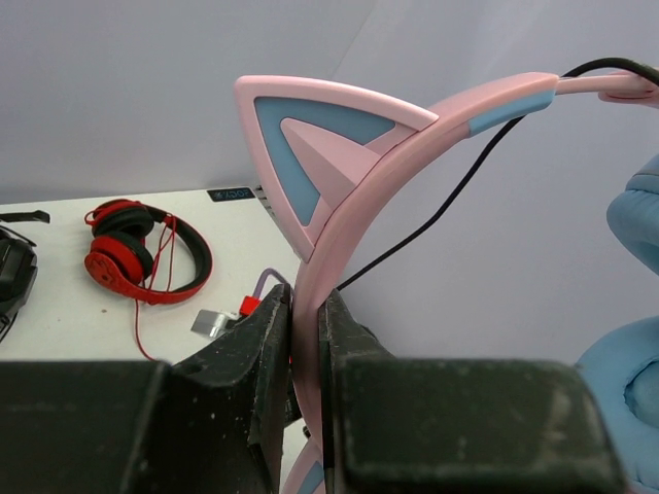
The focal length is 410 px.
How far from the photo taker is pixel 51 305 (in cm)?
54.1

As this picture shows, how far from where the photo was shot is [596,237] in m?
0.541

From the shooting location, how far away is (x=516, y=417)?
0.032 m

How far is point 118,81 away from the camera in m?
0.555

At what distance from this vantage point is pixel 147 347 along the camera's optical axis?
572 millimetres

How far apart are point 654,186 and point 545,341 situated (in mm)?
568

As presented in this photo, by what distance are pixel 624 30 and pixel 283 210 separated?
58.6 cm

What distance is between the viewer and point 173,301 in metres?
0.614

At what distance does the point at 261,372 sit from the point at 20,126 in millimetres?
622

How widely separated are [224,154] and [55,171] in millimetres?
295

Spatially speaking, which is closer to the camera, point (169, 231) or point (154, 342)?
point (154, 342)

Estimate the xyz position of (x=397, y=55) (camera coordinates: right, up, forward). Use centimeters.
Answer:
(13.2, 33.9, 69.6)

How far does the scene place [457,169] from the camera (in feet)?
2.178

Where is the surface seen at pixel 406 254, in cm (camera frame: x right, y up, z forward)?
(15.8, -0.7, 75.9)

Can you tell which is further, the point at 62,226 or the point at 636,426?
the point at 62,226

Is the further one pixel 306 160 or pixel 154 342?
pixel 154 342

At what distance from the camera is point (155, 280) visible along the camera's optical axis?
0.642 meters

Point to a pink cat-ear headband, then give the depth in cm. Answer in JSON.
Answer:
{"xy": [412, 145], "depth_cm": 10.9}
